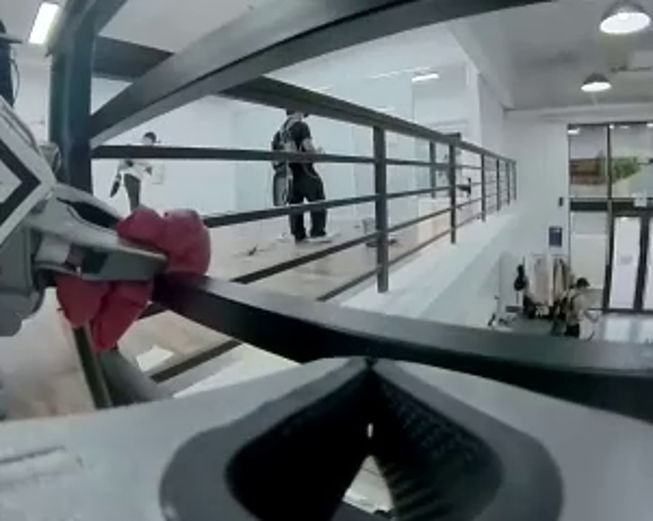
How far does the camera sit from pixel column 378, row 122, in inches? 54.6
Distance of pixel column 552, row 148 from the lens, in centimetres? 548.2
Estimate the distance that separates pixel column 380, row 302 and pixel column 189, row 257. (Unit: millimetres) 1253
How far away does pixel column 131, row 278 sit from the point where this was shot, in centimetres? 26.4
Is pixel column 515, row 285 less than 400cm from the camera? No
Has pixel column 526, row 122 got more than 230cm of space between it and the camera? Yes
